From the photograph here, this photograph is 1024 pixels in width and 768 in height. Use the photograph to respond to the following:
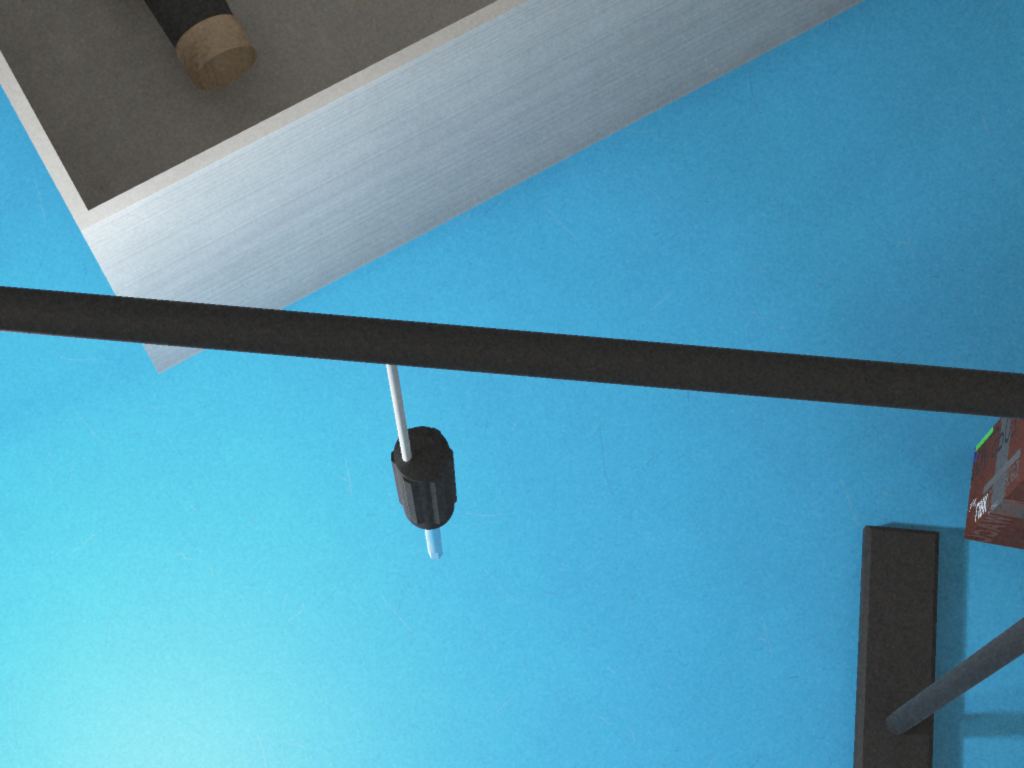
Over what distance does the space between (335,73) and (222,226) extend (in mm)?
162

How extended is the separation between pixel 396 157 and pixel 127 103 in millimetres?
166

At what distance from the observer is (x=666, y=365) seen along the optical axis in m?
0.392

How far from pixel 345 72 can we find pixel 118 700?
288 millimetres

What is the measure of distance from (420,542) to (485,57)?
0.209m

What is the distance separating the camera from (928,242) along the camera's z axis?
0.895 m

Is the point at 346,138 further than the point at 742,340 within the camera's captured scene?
No

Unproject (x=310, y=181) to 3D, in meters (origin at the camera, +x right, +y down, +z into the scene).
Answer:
(-0.076, -0.076, 0.779)

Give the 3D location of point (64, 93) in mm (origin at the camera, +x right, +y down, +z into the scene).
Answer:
(-196, -127, 909)

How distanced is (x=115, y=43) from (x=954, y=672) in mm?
461

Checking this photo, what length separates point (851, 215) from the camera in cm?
89.8

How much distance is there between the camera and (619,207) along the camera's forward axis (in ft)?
2.948

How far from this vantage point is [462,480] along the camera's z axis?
0.863 m

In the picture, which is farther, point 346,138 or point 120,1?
point 120,1

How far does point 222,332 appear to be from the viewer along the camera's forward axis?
1.294 feet

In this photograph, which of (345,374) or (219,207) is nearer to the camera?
(219,207)

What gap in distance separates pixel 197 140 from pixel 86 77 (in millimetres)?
58

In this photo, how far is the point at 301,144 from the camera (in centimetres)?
74.5

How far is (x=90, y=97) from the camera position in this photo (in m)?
0.908

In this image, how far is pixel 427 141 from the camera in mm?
805

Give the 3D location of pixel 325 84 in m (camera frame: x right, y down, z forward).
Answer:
(-0.082, -0.131, 0.911)
